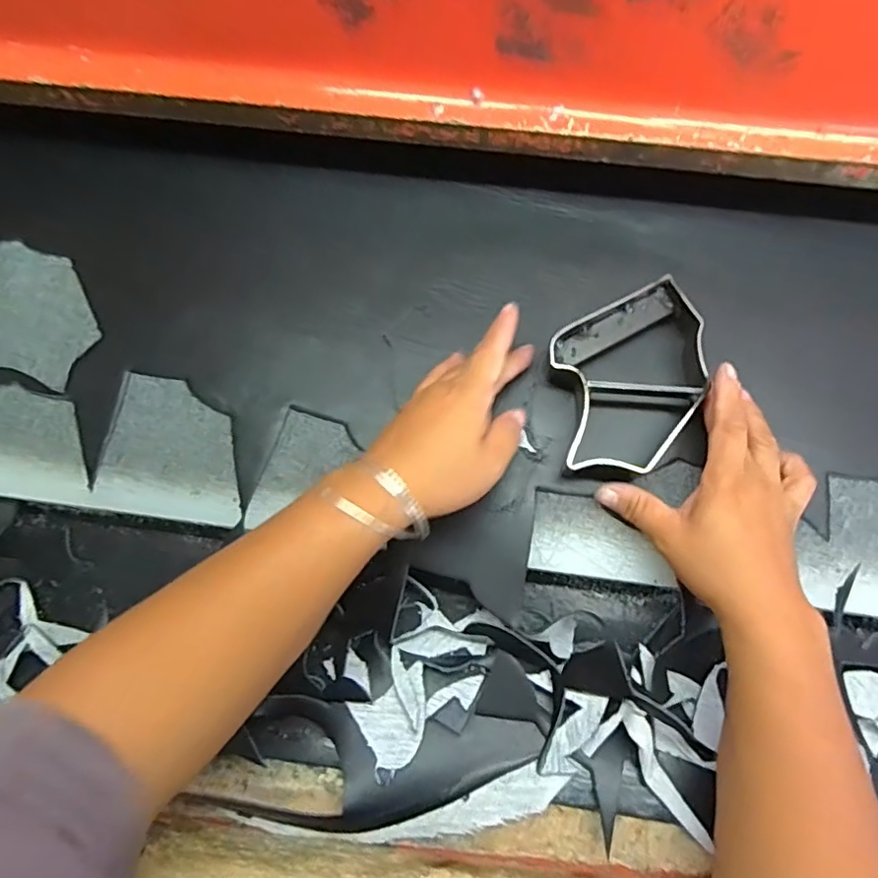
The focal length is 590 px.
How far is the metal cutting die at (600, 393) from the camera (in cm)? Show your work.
Edges: (645, 285), (645, 474)
True span: about 13.4 cm
Span in pixels = 474 - 285 = 189 px
Depth = focal length * true span / span in pixels = 590 * 13.4 / 189 = 41.8 cm
